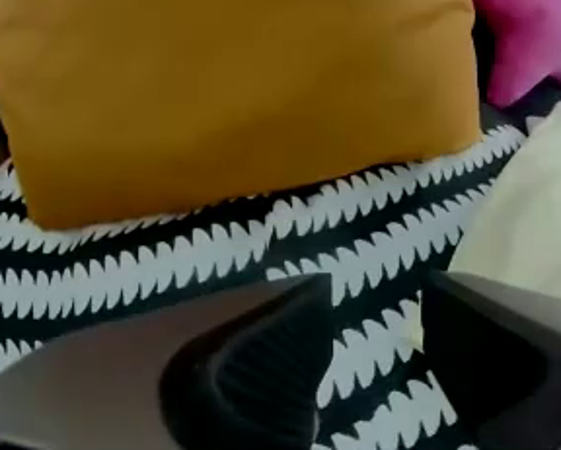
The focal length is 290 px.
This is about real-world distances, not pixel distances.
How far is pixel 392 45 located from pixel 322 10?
2.74 inches

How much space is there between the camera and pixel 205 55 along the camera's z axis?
0.677 ft

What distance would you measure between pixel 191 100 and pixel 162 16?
0.228 ft

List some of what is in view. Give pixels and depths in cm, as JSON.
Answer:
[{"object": "striped blanket", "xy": [147, 262], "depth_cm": 28.0}, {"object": "orange cushion", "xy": [224, 8], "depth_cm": 19.0}]

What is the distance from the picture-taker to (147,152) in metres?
0.243

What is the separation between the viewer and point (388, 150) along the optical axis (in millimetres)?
261

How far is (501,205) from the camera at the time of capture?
258 millimetres

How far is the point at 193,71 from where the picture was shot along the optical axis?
212mm

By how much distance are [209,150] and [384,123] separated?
155 millimetres

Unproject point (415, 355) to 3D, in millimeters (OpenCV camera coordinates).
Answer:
(99, 110, 220)

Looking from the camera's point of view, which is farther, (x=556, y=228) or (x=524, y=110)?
(x=524, y=110)

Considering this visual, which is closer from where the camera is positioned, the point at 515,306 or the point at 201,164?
the point at 515,306

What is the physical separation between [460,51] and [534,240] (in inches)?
8.60

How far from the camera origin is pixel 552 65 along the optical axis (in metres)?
0.284

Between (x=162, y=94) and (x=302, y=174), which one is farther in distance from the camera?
(x=302, y=174)

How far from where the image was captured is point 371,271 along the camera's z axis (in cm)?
25.5

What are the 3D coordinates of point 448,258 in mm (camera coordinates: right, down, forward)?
(152, 39, 249)

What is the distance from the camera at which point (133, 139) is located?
23.6 centimetres
